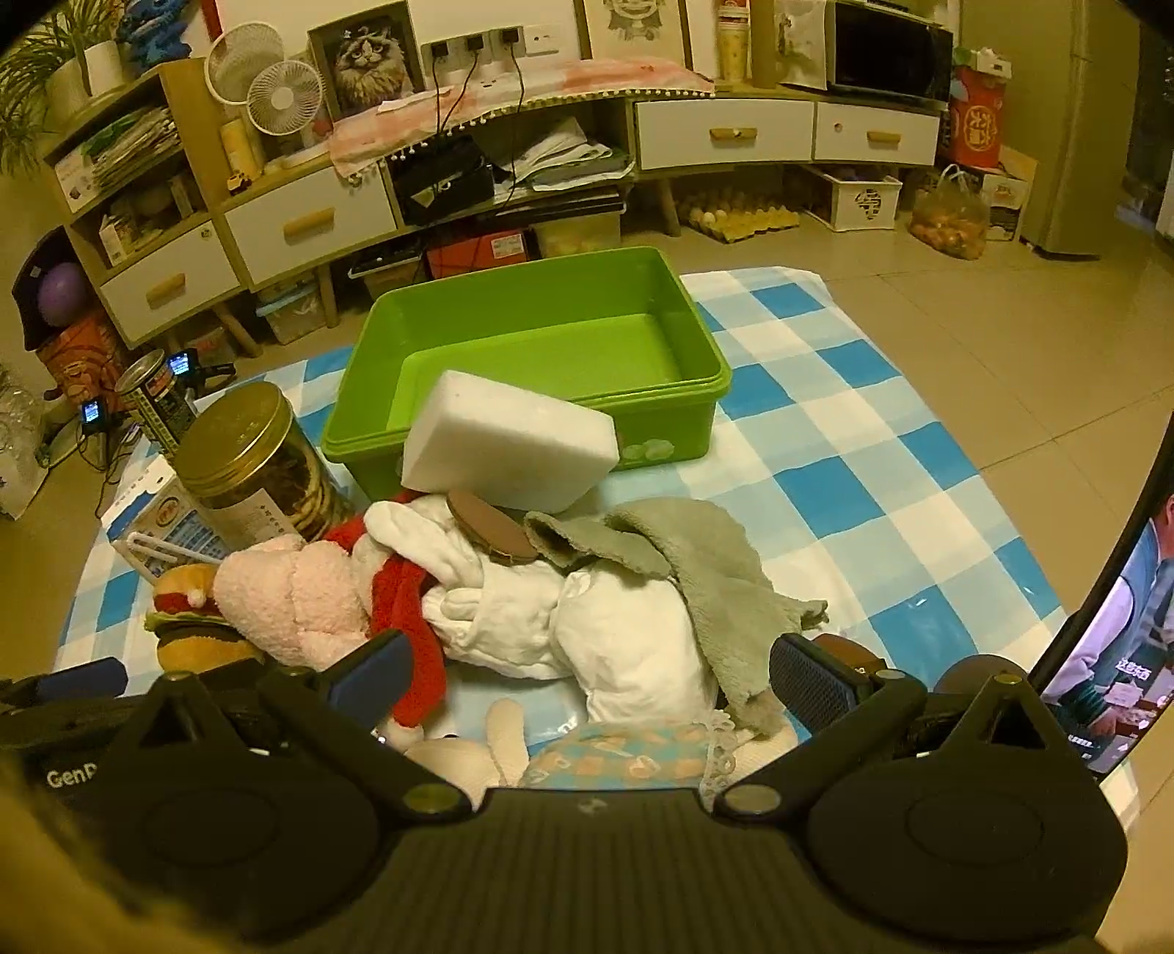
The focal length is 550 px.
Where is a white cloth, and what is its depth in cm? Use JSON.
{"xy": [621, 627], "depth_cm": 22.5}
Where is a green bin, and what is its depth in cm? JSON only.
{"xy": [609, 332], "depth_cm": 45.9}
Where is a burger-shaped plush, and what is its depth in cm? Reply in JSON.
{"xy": [197, 641], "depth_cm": 23.5}
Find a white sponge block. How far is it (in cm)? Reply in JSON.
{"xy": [519, 448], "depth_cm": 26.4}
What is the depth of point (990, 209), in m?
1.097
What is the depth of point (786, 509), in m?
0.320
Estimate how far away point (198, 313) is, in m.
1.018
